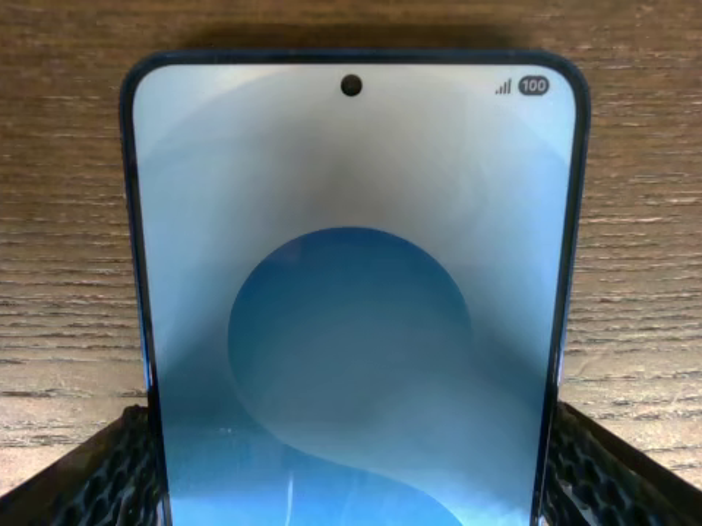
**Guess how far point (38,40) is from the lens.
A: 72 centimeters
B: 35 centimeters
C: 17 centimeters
D: 8 centimeters**
D

**What depth would a depth sensor at the camera report for point (309,449)?
A: 9 centimeters
B: 18 centimeters
C: 4 centimeters**
A

**Report the depth value at point (594,84).
A: 8 centimeters
B: 4 centimeters
C: 18 centimeters**
A

**Depth reading at point (603,195)?
A: 4 centimeters
B: 19 centimeters
C: 9 centimeters
D: 40 centimeters**
C

